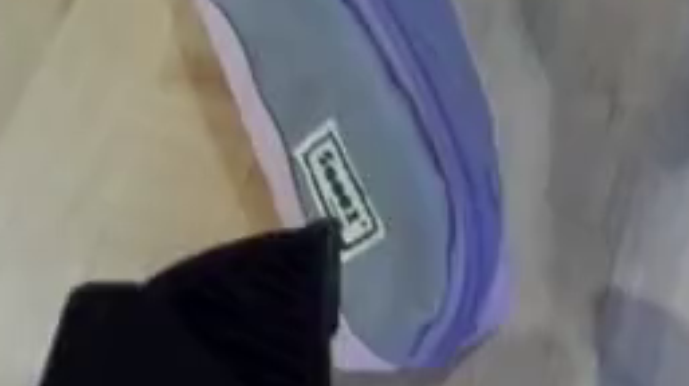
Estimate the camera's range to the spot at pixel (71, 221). 352 mm.
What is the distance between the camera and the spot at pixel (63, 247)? 350 mm.
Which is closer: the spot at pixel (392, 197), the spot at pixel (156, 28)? The spot at pixel (392, 197).
